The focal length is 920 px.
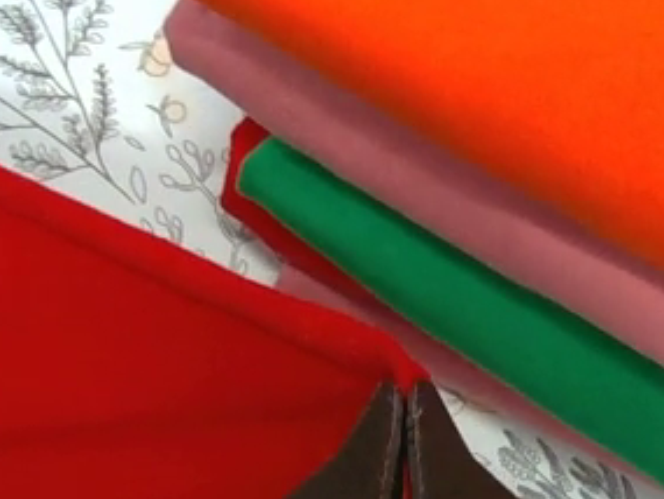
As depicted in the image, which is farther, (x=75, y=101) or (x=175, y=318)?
(x=75, y=101)

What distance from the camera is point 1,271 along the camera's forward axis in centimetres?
22.9

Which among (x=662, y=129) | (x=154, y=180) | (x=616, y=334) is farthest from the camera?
(x=154, y=180)

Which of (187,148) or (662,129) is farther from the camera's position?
(187,148)

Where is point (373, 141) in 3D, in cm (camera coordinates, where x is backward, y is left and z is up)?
(-20.1, -0.9, 2.3)

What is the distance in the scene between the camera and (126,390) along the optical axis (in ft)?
0.73

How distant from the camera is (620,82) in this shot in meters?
0.17

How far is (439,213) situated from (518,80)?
0.138ft

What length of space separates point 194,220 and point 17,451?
0.09 metres

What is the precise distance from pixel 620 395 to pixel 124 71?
0.18 m

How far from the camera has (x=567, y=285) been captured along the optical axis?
0.19 metres

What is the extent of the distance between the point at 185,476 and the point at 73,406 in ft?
0.10

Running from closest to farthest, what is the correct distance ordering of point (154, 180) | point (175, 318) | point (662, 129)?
point (662, 129)
point (175, 318)
point (154, 180)

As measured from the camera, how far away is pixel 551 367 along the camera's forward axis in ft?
0.69

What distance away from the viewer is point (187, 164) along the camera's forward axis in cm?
28.9

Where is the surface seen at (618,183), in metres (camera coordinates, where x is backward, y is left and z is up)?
(-0.163, -0.052, 0.012)

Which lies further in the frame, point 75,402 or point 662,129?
point 75,402

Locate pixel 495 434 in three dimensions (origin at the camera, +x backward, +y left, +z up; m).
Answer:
(-0.273, -0.050, -0.056)

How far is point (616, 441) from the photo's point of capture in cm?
21.2

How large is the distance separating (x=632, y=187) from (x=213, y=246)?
0.15 m

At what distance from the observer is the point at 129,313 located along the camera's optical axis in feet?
0.72

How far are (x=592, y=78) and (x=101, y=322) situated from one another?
127 mm

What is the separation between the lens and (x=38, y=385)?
22.7 cm
